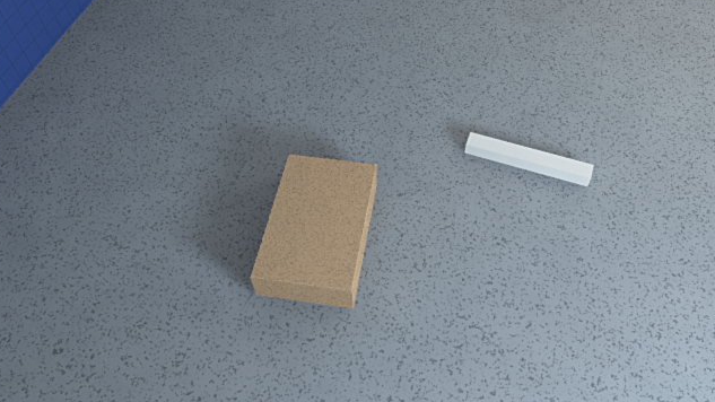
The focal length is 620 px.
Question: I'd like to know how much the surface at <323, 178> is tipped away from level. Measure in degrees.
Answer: Roughly 0°.

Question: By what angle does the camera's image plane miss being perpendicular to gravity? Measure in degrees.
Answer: Roughly 35°.

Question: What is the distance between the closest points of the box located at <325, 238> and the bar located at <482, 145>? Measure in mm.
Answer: Roughly 111 mm.

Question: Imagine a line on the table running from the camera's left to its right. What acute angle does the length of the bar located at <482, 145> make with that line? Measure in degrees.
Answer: Roughly 21°.

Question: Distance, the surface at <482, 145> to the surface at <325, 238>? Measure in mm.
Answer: Roughly 218 mm.

